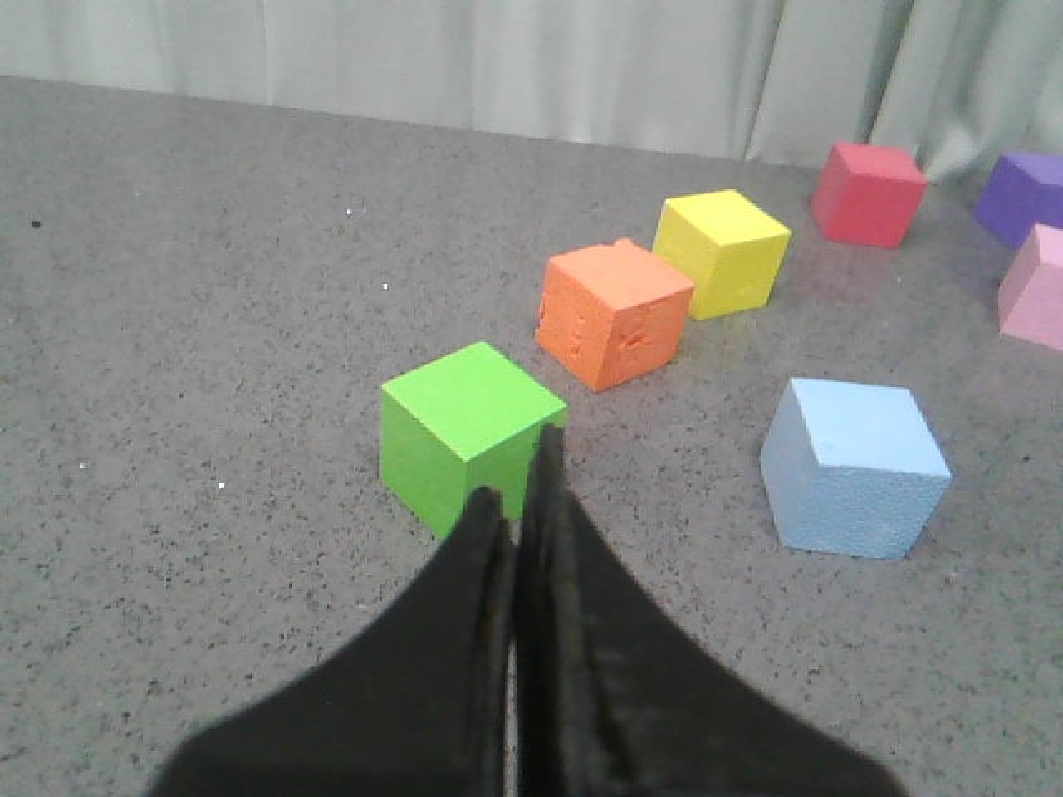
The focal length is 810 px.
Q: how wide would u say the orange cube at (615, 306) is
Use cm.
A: 8 cm
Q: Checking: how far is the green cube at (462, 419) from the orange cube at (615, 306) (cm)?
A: 13 cm
